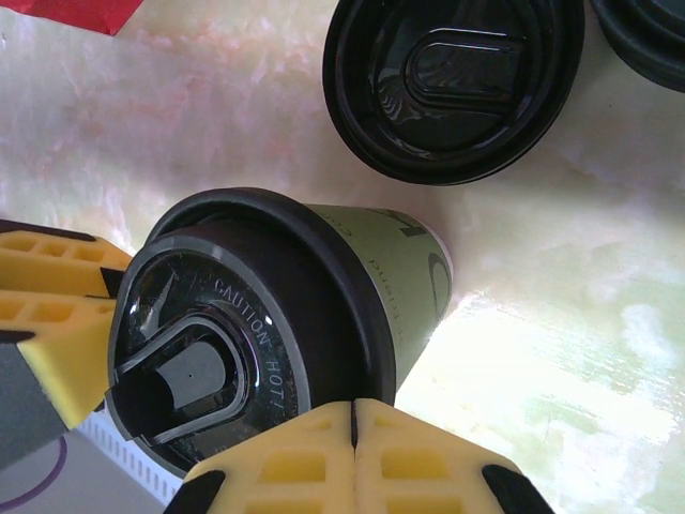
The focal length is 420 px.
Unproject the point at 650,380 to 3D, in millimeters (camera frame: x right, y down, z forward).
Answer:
(118, 48, 160)

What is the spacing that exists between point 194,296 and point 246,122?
159 millimetres

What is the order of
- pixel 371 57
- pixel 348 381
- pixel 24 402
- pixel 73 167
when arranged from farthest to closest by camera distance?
pixel 73 167
pixel 371 57
pixel 24 402
pixel 348 381

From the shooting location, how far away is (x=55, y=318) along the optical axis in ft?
0.424

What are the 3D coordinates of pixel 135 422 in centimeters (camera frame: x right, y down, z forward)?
(-5.6, 4.4, 11.1)

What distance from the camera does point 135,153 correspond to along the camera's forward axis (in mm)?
294

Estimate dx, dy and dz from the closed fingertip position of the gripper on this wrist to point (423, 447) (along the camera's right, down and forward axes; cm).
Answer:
(1.1, -0.5, -2.3)

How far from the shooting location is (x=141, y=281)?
11.2cm

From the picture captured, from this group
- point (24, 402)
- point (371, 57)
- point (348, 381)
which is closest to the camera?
point (348, 381)

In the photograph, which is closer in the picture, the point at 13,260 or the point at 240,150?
the point at 13,260

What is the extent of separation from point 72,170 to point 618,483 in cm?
41.3

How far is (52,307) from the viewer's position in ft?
0.424

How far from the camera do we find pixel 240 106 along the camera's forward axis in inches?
9.39

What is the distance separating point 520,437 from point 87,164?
353 mm

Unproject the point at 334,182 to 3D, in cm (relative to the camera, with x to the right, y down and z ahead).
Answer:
(-0.6, -3.9, 21.6)

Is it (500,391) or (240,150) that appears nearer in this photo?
(500,391)

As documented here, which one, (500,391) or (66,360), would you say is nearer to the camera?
(66,360)

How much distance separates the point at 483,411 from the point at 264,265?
0.152 m

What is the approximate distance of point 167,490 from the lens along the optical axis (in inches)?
13.78

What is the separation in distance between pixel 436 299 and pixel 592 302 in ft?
0.219

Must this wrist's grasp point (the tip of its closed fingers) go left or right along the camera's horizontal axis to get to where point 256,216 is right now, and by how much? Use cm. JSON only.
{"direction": "left", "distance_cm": 2.4}

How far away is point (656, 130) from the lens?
146 mm

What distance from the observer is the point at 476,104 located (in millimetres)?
156

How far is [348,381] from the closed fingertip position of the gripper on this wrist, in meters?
0.009

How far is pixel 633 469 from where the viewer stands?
0.169 m

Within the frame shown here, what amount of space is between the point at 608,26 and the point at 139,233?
30.1 cm

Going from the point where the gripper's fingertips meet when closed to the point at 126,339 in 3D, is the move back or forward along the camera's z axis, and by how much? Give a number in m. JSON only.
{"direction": "forward", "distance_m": 0.026}
